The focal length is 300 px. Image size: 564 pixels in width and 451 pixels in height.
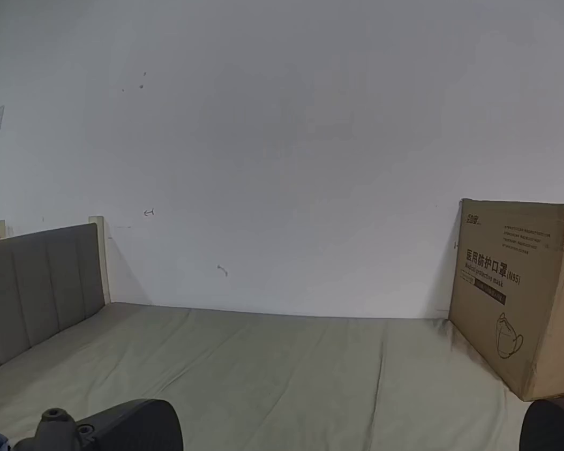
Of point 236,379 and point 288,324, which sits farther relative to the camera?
point 288,324

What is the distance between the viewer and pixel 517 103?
0.93m

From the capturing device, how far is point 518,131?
0.94 meters

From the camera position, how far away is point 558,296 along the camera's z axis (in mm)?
453

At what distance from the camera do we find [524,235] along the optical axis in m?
0.60

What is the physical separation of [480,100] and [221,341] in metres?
1.29

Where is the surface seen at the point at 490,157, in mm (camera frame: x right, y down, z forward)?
(795, -294, 983)

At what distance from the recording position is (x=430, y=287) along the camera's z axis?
42.37 inches

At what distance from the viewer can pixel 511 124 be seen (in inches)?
37.26

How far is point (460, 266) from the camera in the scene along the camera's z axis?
1.00m

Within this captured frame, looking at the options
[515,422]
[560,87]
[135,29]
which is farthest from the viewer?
[135,29]

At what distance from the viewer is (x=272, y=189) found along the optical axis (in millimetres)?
1136

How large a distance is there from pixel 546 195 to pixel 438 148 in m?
0.55

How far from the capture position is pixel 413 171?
3.442 feet

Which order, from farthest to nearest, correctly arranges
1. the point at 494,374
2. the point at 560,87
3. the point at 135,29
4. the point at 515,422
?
the point at 135,29, the point at 560,87, the point at 494,374, the point at 515,422

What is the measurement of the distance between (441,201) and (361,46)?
2.233ft

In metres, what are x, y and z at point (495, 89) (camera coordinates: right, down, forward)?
(0.814, -0.585, 0.941)

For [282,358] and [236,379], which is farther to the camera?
[282,358]

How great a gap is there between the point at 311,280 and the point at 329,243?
15.7cm

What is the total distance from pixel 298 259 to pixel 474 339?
0.70 meters

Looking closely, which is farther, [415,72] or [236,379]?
[415,72]

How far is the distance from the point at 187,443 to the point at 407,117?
3.881 ft

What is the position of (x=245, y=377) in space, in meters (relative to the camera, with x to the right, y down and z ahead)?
(-0.106, 0.375, 0.705)
